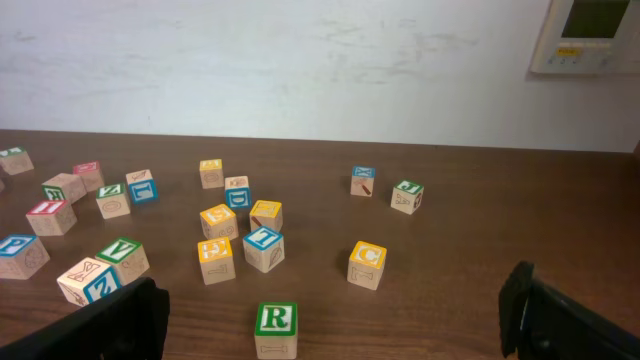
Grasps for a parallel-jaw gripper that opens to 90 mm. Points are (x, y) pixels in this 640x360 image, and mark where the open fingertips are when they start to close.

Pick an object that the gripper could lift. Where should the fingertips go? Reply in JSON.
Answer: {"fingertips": [[242, 248], [281, 269]]}

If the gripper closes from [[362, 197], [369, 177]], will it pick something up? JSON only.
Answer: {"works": true}

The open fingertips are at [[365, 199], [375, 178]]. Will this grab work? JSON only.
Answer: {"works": true}

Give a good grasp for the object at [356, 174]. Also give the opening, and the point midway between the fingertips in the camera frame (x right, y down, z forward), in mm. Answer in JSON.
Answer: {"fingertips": [[344, 184], [380, 188]], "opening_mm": 52, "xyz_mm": [64, 11, 467]}

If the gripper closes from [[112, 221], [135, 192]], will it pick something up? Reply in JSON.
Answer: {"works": false, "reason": "blocked"}

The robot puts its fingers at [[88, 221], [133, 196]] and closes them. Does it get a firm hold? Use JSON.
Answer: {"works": false, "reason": "blocked"}

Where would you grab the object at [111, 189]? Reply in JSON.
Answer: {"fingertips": [[81, 216], [147, 207]]}

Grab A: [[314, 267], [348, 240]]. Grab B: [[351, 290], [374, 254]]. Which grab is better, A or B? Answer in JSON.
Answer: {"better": "B", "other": "misses"}

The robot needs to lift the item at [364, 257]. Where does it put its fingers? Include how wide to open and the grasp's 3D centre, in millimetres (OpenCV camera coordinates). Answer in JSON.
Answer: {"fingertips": [[342, 263], [394, 281]], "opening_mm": 54, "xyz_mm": [50, 93, 322]}

